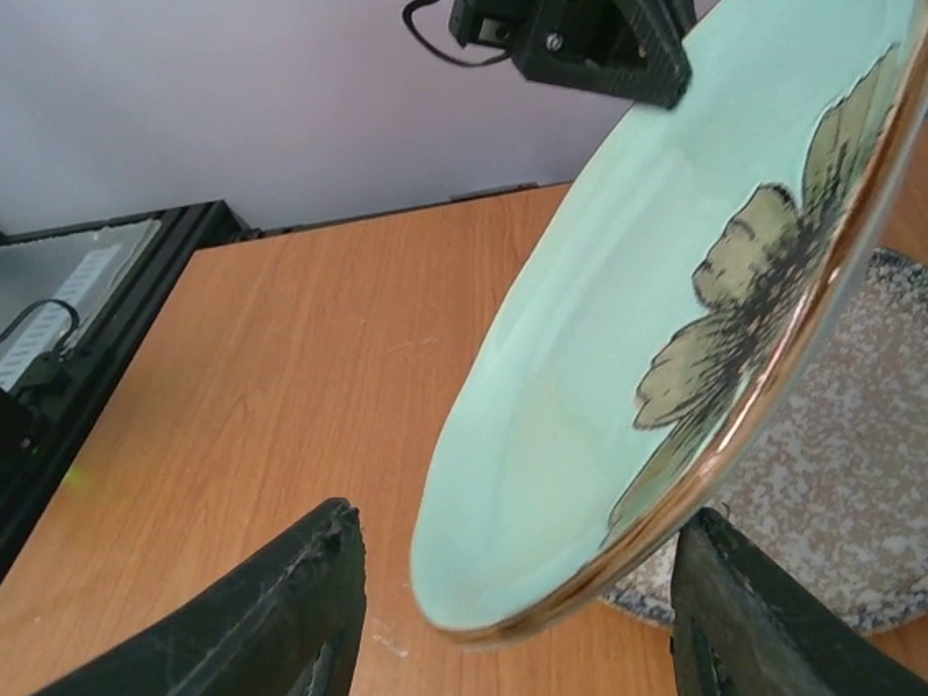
(1) sideways move needed to align with the speckled plate at pixel (884, 486)? Tell me briefly.
Solution: About 0.168 m right.
(2) How far does the hand need to go straight ahead to be even with the speckled plate at pixel (884, 486)? Tell me briefly.
Solution: About 0.158 m along the axis.
